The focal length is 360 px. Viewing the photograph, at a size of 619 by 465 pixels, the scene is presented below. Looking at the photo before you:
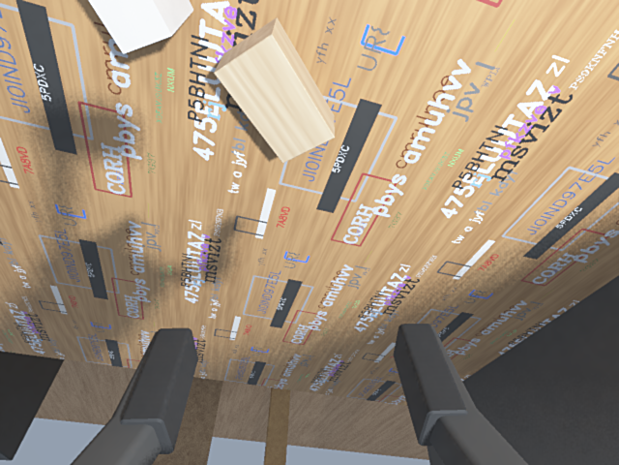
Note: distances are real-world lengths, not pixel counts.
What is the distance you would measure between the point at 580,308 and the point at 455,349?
18.8 cm

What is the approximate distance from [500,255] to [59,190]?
488 millimetres

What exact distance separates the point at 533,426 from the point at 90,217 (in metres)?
0.64

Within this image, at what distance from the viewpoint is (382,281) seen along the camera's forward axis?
1.534 ft

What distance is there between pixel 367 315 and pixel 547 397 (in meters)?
0.27

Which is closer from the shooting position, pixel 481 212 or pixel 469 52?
pixel 469 52

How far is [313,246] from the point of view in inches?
16.66

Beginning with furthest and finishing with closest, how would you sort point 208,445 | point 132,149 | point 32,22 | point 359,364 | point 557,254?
point 208,445
point 359,364
point 557,254
point 132,149
point 32,22

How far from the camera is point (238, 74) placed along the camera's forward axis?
0.25 meters

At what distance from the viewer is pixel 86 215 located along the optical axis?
15.63 inches

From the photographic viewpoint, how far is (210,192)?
36.8 centimetres

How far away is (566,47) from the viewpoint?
0.26 metres

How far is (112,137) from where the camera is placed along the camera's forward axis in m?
0.33

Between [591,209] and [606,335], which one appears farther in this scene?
[606,335]

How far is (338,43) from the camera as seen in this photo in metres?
0.26

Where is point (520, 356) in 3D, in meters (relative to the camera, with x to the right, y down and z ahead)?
(0.328, 0.192, 0.564)

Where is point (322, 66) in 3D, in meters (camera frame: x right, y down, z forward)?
(0.010, -0.126, 0.276)
